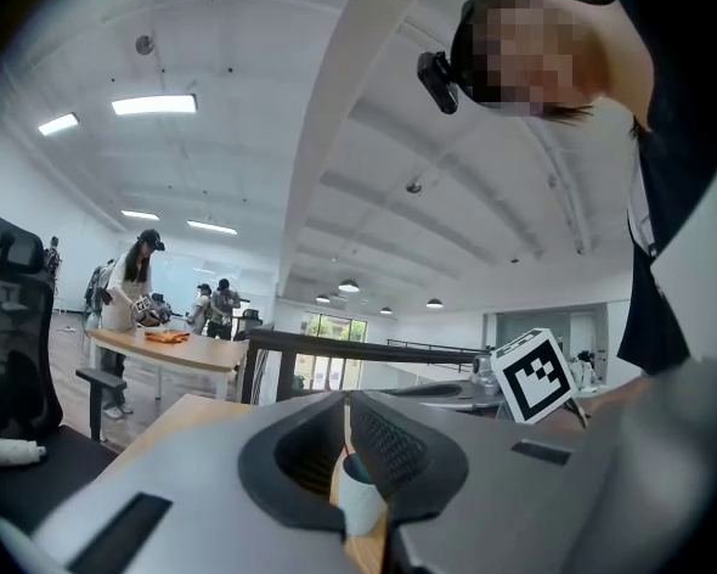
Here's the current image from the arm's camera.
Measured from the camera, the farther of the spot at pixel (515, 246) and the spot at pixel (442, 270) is the spot at pixel (442, 270).
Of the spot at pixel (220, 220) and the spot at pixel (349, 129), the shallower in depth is the spot at pixel (349, 129).
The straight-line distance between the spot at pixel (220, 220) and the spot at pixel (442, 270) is 745 centimeters.
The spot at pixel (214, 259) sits 443 centimeters from the camera.
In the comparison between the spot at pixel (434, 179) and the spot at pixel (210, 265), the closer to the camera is the spot at pixel (434, 179).
